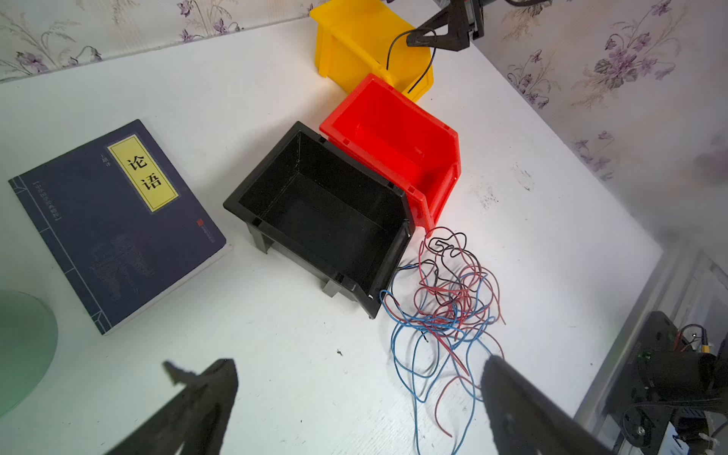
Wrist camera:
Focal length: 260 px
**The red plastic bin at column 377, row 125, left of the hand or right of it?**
Right

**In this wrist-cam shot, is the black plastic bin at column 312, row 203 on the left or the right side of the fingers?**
Left

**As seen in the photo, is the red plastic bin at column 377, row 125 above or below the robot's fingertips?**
Above

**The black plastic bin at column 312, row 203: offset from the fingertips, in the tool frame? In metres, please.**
0.061 metres to the left / 0.038 metres down / 0.245 metres forward

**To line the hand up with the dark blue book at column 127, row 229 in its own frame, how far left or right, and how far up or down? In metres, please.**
0.239 metres to the left / 0.036 metres down

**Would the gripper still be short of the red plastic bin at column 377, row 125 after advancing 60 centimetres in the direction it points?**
No

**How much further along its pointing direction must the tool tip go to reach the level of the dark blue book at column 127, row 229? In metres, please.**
0.170 metres

